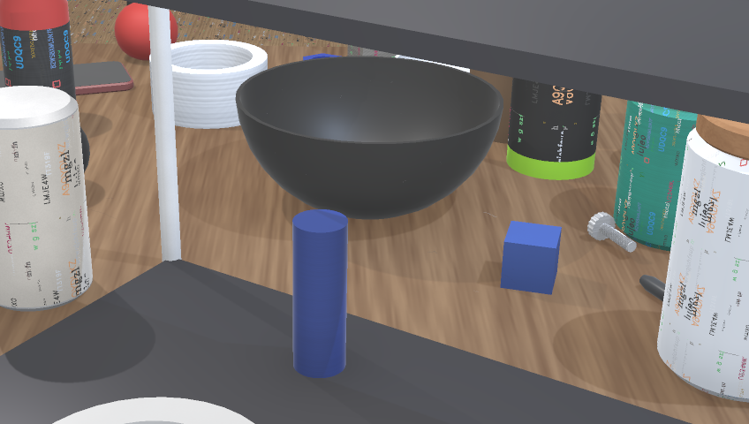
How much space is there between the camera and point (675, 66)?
235 millimetres

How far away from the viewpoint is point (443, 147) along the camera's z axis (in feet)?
2.506

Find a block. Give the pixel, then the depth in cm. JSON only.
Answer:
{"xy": [530, 257], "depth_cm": 72.7}

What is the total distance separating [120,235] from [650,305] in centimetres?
35.3

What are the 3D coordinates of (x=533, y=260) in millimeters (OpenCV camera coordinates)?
(99, 30, 727)

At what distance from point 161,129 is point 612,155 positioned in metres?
0.403

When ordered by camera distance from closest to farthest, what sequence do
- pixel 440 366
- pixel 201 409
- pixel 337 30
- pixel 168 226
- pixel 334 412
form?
pixel 337 30 → pixel 201 409 → pixel 334 412 → pixel 440 366 → pixel 168 226

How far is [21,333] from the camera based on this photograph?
675 millimetres

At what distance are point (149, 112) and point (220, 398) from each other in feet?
1.519

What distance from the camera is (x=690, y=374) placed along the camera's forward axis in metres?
0.633

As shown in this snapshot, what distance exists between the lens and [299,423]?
590mm

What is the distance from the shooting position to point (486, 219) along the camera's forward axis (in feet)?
2.735

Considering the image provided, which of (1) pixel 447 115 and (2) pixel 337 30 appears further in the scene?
(1) pixel 447 115

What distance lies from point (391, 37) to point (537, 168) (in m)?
0.656

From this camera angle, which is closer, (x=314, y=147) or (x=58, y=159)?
(x=58, y=159)

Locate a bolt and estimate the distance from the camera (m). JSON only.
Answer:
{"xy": [607, 230], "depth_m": 0.795}

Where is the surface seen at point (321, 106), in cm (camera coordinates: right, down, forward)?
(-4.2, -8.3, 91.5)

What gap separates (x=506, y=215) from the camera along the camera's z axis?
2.761 feet

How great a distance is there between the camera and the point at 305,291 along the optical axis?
23.97 inches
